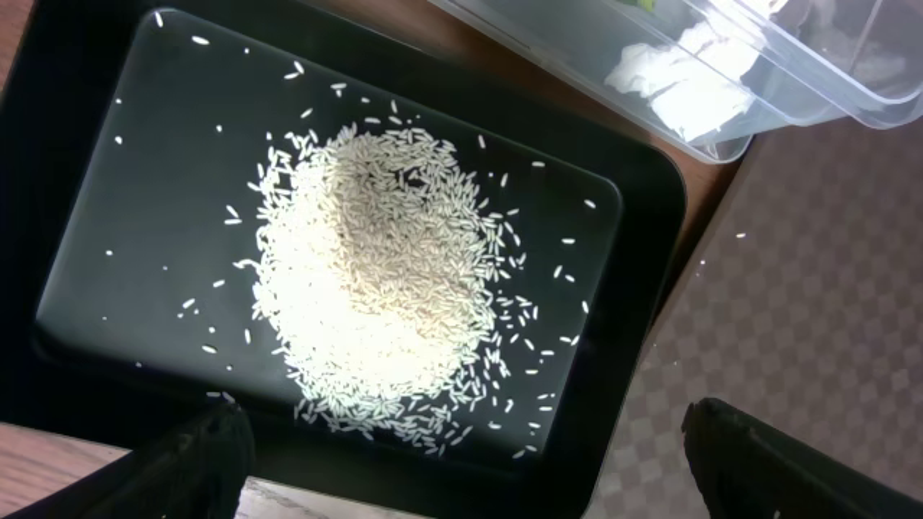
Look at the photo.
<question>To get my fingers lined up with the black tray at pixel (x=78, y=394), which way and how far do I move sideways?</question>
<answer>left 0.166 m</answer>
<question>If the hand keeps moving straight where it points, how far until the fingertips are level with the black tray at pixel (x=78, y=394)?</question>
<answer>0.083 m</answer>
